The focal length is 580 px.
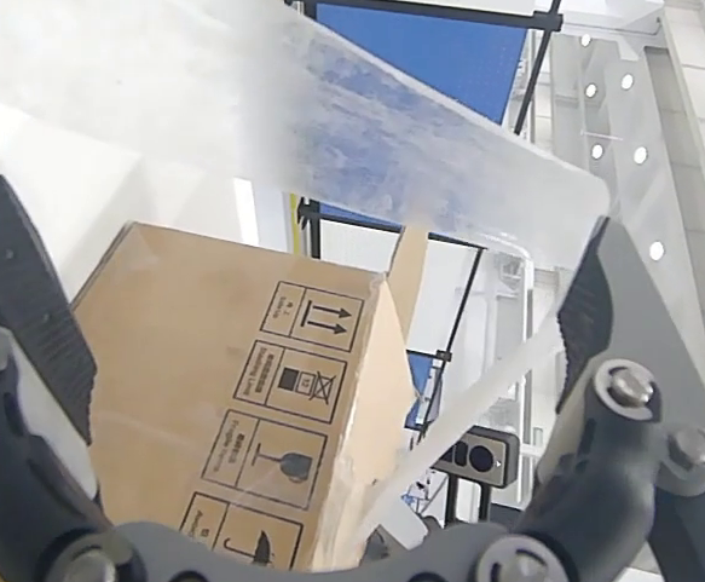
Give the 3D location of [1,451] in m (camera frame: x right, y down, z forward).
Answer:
(-0.044, 0.020, 0.072)

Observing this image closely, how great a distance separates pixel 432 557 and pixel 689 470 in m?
0.040

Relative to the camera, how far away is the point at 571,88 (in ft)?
23.203

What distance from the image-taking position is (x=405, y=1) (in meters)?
2.318

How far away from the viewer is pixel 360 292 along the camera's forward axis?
0.323m

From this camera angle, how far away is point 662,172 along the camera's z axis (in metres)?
6.324

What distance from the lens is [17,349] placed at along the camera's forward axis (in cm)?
8.4

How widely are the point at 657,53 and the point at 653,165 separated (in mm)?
1335

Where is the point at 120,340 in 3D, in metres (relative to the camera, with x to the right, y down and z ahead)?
(-0.120, 0.026, 0.298)

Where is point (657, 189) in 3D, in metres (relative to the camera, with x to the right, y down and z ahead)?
(3.301, -1.105, 6.363)

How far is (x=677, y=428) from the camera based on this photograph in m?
0.087

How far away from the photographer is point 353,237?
3635mm

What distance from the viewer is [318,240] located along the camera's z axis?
146.66 inches

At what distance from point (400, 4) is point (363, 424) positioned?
2.402 m

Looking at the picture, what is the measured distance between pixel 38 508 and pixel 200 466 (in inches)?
7.90

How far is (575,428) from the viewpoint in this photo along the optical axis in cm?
8.6
